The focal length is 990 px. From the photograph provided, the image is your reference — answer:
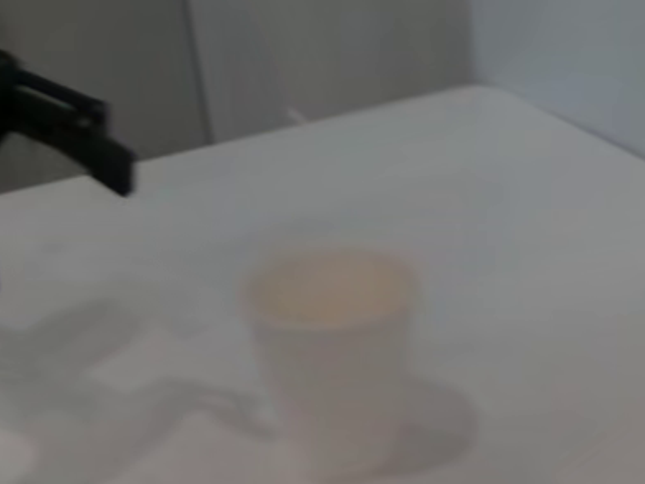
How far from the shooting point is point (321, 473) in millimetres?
435

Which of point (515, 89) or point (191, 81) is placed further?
point (191, 81)

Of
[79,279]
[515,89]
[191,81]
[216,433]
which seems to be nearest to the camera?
[216,433]

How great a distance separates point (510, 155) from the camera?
0.72 m

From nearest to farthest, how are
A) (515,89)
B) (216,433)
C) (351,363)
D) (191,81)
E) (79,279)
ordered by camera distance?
(351,363) < (216,433) < (79,279) < (515,89) < (191,81)

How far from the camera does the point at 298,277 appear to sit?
43.3 cm

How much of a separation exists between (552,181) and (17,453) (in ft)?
1.27

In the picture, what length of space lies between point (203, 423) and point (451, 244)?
0.21m

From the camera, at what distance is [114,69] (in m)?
1.65

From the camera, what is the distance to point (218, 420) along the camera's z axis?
0.47m

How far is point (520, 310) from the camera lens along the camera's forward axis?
539 mm

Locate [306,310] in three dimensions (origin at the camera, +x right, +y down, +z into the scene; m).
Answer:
(-0.007, 0.030, 0.434)

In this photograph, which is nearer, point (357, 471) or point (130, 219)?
point (357, 471)

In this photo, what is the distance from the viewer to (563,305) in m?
0.54

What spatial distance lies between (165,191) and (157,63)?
1.00 meters

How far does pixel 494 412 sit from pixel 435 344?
0.06 metres

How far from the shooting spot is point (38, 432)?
1.566ft

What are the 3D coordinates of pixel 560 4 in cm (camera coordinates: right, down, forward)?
(17.4, -17.4, 71.8)

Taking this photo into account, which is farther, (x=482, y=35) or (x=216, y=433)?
(x=482, y=35)

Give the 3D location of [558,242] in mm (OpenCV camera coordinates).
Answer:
(143, 1, 600)

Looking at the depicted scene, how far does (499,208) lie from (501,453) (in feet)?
0.79

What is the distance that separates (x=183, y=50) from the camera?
165.8 cm

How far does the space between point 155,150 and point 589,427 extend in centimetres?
137.2
